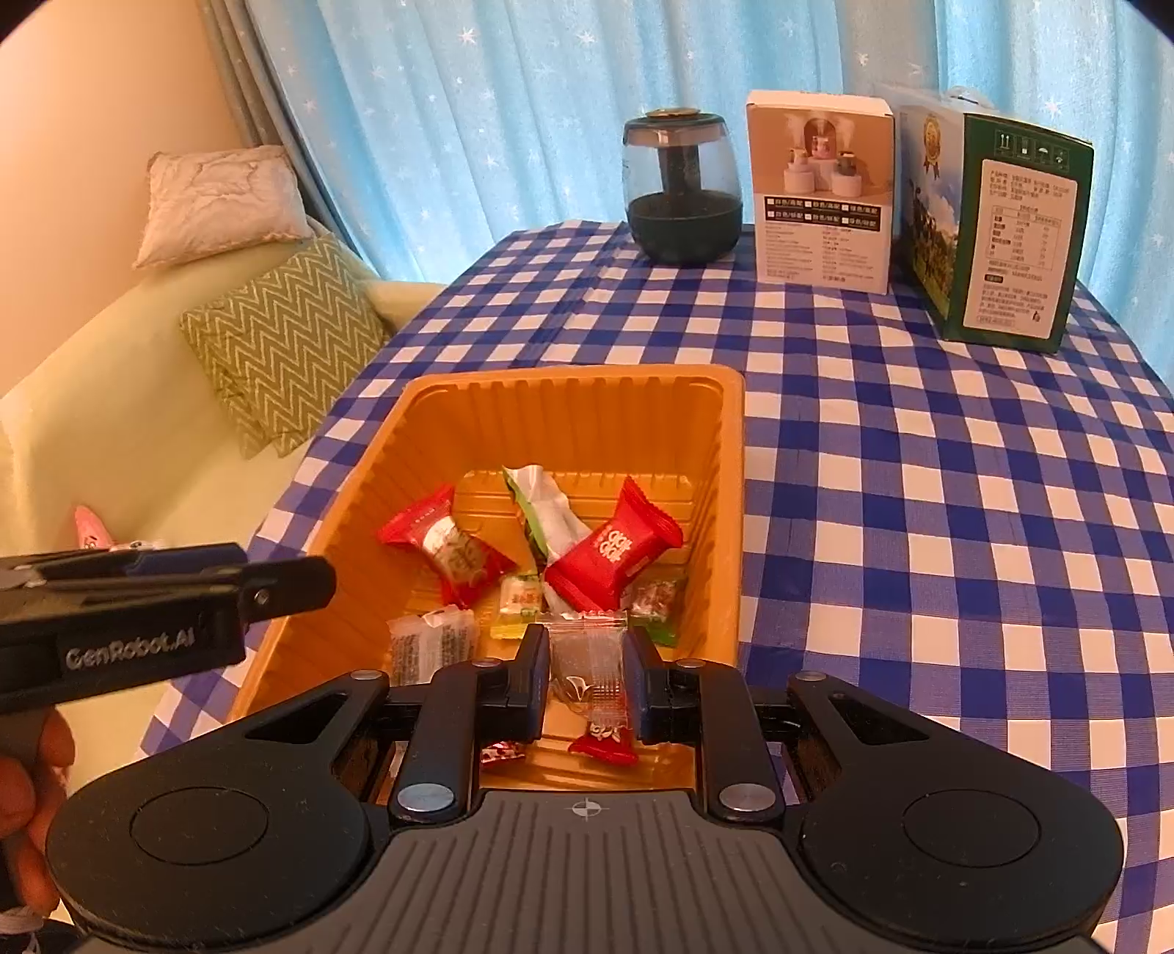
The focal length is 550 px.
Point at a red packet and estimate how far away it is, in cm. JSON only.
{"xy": [601, 564], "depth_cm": 26.2}
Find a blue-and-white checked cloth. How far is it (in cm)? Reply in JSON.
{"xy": [960, 518], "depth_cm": 27.3}
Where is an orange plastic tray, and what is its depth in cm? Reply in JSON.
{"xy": [666, 425], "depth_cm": 32.0}
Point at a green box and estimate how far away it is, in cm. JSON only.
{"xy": [992, 187], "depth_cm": 27.2}
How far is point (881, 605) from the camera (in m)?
0.252
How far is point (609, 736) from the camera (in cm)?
22.1
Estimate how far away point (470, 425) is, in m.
0.354
